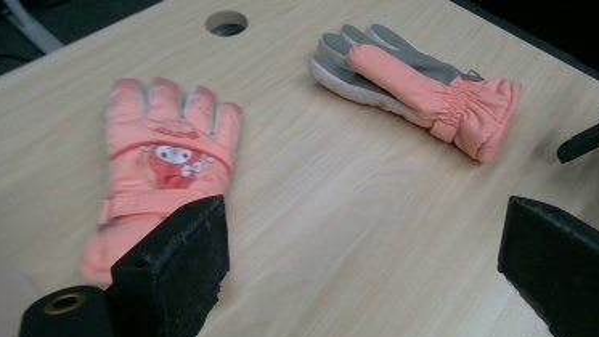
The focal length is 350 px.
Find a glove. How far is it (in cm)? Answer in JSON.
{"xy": [370, 68], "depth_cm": 32.6}
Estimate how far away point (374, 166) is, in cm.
33.0
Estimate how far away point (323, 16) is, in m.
0.43
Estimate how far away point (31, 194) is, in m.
0.29
